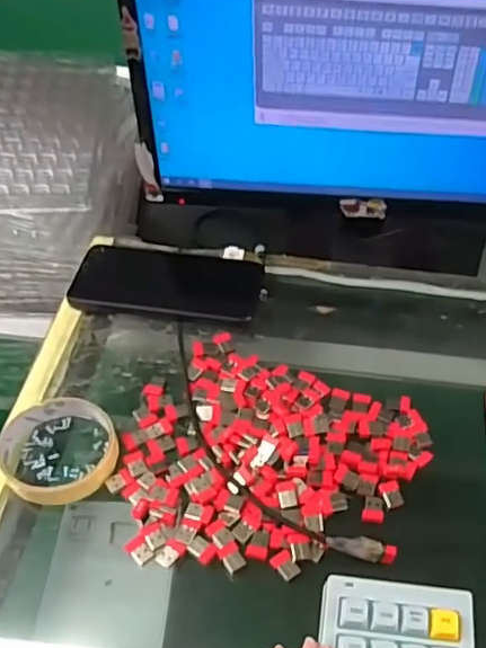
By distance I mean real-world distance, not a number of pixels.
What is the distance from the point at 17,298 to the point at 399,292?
413 millimetres

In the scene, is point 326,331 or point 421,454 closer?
point 421,454

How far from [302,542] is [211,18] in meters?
0.498

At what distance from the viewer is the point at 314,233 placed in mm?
812

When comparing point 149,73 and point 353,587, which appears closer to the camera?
point 353,587

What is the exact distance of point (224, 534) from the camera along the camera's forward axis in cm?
43.6

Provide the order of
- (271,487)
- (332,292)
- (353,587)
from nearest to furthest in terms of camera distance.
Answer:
(353,587) → (271,487) → (332,292)

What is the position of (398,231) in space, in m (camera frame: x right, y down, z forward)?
(0.189, -0.109, 0.772)

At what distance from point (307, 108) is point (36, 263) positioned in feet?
1.045

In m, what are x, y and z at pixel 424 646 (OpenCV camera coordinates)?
(0.110, 0.195, 0.350)

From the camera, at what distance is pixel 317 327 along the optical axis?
57.6cm

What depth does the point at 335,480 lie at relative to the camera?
1.488ft

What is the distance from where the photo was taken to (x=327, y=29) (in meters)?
0.648

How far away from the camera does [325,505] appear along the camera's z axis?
1.445 feet

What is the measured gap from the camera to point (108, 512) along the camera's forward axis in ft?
1.758

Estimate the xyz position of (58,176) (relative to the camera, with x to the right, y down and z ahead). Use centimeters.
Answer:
(-17.7, -13.8, 66.9)

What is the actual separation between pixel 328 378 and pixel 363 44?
0.335 meters

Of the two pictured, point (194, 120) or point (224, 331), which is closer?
point (224, 331)

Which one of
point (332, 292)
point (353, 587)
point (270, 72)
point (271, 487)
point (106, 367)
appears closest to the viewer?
point (353, 587)

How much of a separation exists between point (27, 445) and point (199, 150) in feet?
1.290

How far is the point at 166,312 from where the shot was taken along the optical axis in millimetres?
596

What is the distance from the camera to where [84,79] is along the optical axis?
774 millimetres

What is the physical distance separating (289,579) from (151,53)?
20.63 inches
